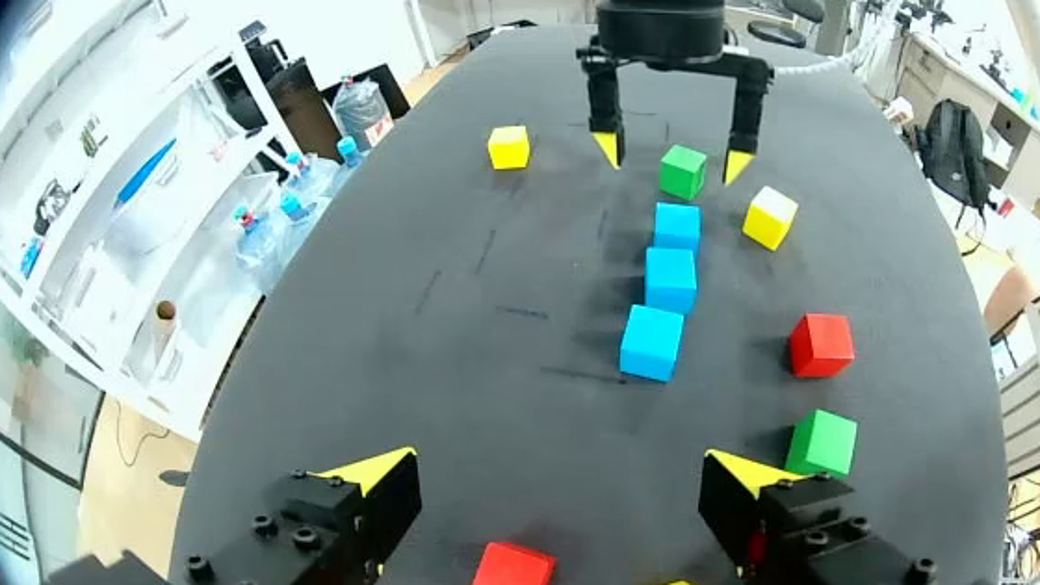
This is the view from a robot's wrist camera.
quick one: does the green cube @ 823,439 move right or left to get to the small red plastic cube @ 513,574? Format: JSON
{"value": "left"}
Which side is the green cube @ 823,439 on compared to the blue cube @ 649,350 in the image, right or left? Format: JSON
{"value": "right"}
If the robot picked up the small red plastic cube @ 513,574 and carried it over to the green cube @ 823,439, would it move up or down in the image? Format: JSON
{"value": "up"}
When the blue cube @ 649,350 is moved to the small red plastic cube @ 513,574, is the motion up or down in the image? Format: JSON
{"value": "down"}
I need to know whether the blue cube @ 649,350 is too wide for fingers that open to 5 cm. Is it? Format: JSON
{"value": false}
